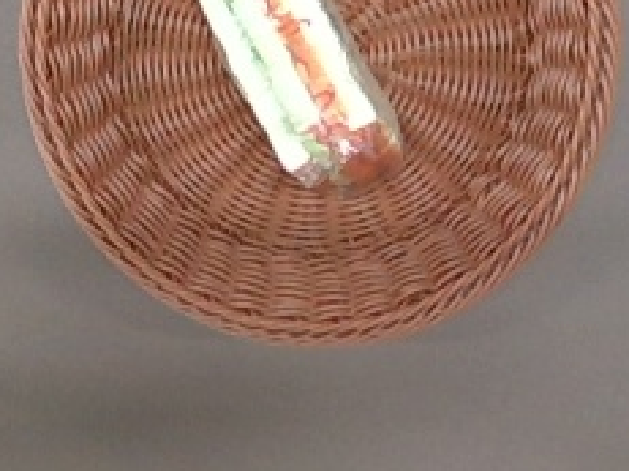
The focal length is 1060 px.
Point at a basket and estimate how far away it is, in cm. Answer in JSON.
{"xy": [515, 132], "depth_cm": 55.6}
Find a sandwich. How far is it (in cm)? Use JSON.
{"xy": [289, 44], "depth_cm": 47.3}
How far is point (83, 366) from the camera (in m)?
0.633
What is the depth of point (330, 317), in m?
0.563
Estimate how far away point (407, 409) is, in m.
0.635
